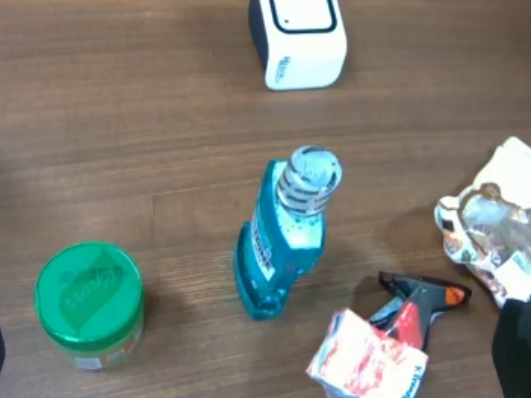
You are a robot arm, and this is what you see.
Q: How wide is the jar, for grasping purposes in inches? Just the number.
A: 2.5
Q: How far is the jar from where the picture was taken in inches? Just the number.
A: 12.2
